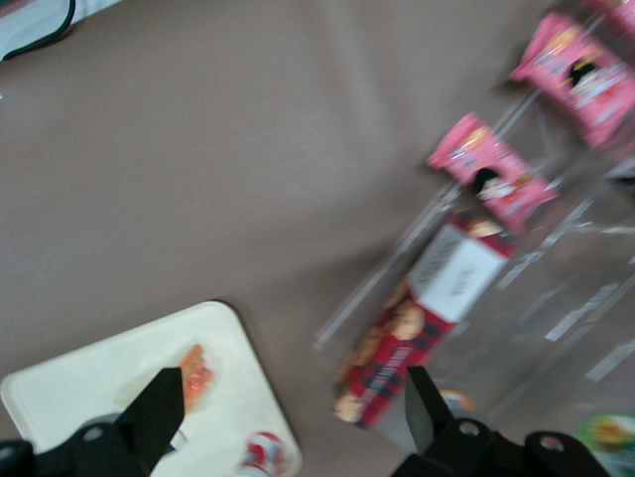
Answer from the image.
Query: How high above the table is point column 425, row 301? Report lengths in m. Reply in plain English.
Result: Measured up from the table, point column 425, row 301 is at 0.112 metres.
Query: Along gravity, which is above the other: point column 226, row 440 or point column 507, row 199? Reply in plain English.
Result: Of point column 226, row 440 and point column 507, row 199, point column 507, row 199 is higher.
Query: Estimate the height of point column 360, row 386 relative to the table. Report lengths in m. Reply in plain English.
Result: Measured up from the table, point column 360, row 386 is at 0.111 metres.
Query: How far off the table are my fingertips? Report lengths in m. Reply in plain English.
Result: The tool tip's height over the table is 0.315 metres.
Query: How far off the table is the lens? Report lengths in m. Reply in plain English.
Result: The camera is 0.456 metres above the table.
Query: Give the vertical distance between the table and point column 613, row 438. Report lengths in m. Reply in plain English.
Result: Relative to the table, the height of point column 613, row 438 is 0.173 metres.
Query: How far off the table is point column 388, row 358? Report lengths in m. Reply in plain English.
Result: Relative to the table, the height of point column 388, row 358 is 0.111 metres.
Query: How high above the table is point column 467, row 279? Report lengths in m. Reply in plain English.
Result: Point column 467, row 279 is 0.111 metres above the table.
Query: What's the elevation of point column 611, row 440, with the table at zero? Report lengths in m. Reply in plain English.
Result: Point column 611, row 440 is 0.174 metres above the table.
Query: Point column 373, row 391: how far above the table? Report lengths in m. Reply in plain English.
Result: Relative to the table, the height of point column 373, row 391 is 0.111 metres.
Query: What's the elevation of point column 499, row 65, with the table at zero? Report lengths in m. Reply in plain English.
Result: Measured up from the table, point column 499, row 65 is at 0.000 metres.
